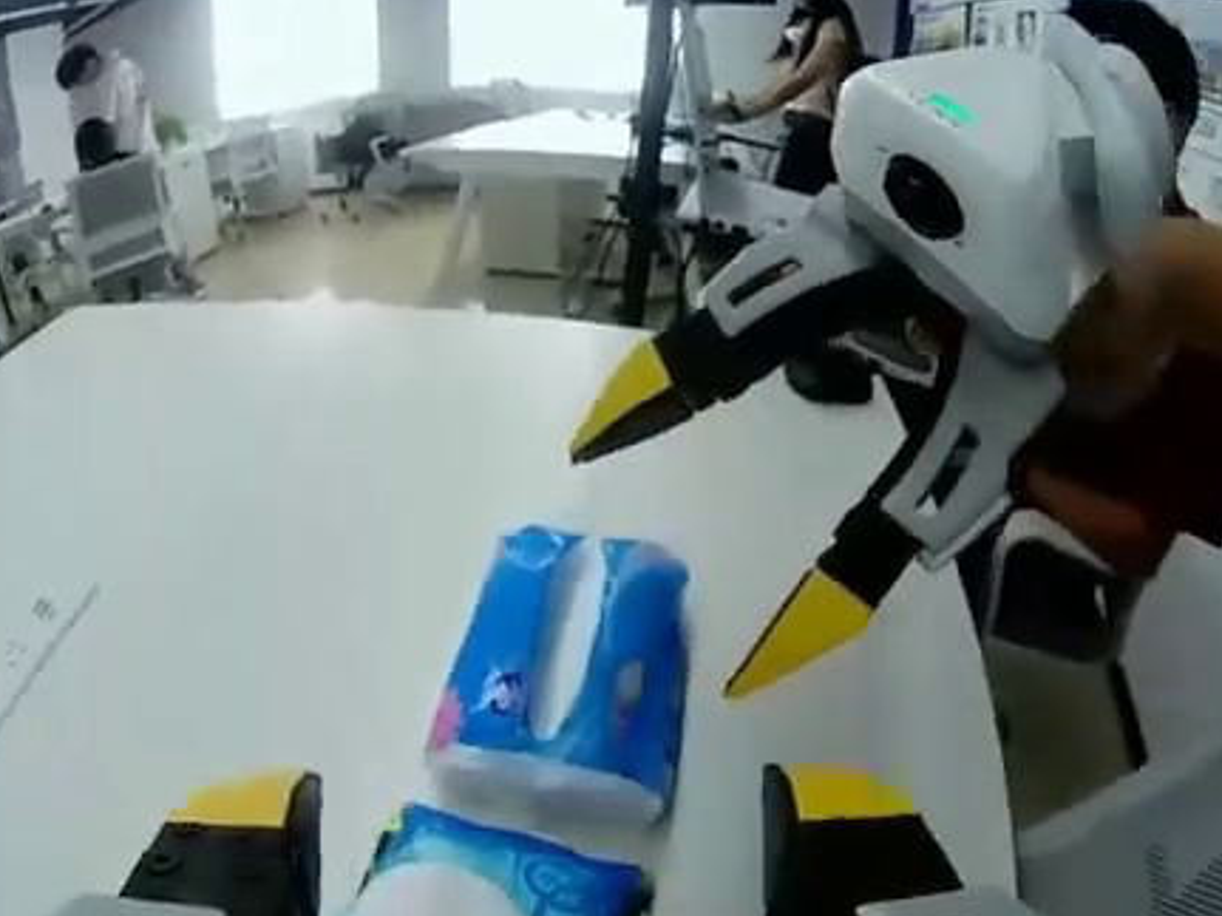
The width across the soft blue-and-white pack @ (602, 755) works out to 10.2 centimeters.
